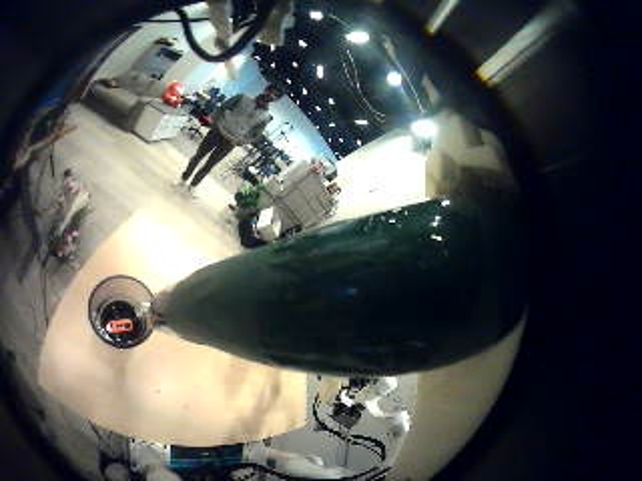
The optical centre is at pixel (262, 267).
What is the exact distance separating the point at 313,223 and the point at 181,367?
2478 millimetres

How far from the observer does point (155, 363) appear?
331 millimetres

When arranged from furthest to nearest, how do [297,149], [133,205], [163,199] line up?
[297,149]
[163,199]
[133,205]

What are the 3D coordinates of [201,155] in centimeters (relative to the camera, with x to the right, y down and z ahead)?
(-71.7, -132.7, 144.8)

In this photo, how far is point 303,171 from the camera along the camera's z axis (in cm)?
181.6

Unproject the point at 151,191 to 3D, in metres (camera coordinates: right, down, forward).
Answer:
(-1.239, -0.846, 1.328)

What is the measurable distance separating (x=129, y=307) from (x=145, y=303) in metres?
0.127

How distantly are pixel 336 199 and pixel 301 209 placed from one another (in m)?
0.573

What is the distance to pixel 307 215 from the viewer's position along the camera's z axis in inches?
88.79

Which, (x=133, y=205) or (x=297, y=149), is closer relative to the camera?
(x=133, y=205)

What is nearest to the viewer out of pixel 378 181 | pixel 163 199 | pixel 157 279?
pixel 157 279

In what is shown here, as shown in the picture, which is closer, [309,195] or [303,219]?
[309,195]

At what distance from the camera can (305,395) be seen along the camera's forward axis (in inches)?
28.57

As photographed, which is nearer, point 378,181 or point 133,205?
point 133,205

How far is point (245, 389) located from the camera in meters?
0.500

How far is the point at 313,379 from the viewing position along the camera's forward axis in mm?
1115

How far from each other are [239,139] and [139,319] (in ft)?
5.769

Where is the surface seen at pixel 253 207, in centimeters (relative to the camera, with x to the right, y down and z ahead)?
(-12.1, -88.5, 214.9)

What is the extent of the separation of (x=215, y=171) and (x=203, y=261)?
277.7 cm

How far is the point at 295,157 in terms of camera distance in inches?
191.24

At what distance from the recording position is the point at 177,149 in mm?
1965

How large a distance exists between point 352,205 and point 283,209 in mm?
1018

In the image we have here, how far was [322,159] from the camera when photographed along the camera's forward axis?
1737 millimetres
